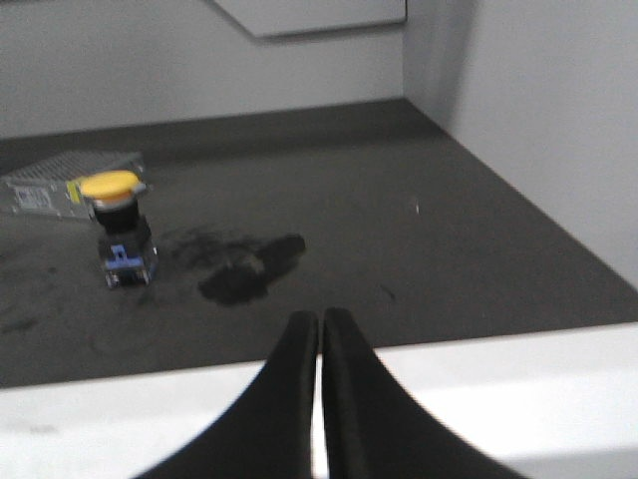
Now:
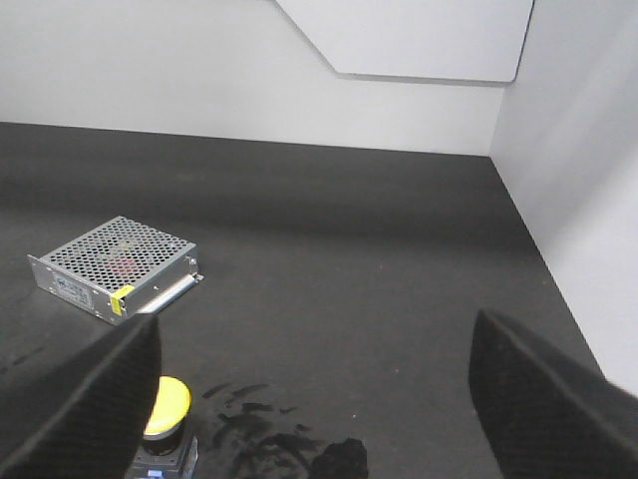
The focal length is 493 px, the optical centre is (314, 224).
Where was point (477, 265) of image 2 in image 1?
[394, 147]
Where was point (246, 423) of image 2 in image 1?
[200, 242]
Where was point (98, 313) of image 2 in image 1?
[59, 212]
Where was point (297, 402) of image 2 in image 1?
[243, 227]
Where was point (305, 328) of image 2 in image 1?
[247, 195]
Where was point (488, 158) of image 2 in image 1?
[404, 99]
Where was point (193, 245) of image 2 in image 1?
[138, 155]
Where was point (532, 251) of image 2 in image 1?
[441, 134]
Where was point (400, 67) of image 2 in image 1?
[308, 25]
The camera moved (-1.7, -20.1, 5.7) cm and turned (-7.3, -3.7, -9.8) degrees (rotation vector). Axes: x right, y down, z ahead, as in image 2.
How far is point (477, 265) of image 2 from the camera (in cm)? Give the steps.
In image 1: (394, 147)
Lens distortion: small
Without the rotation = (394, 147) rotated by (7.3, 3.7, 9.8) degrees = (448, 98)
Shift in y = 98 - 265 = -167 px
Pixels from centre = 98 - 224 = -126 px
Depth = (focal length × move down - pixels from centre × move ahead) / shift = (493 × (-20.1) - (-126) × 5.7) / (-167) = (-9909.3 - (-718.2)) / (-167) = -9191.1 / (-167) = 55.0 cm
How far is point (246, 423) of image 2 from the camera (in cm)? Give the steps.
In image 1: (200, 242)
Lens distortion: small
Without the rotation = (200, 242) rotated by (7.3, 3.7, 9.8) degrees = (236, 163)
Shift in y = 163 - 423 = -260 px
Pixels from centre = 163 - 224 = -61 px
Depth = (focal length × move down - pixels from centre × move ahead) / shift = (493 × (-20.1) - (-61) × 5.7) / (-260) = (-9909.3 - (-347.7)) / (-260) = -9561.6 / (-260) = 36.8 cm
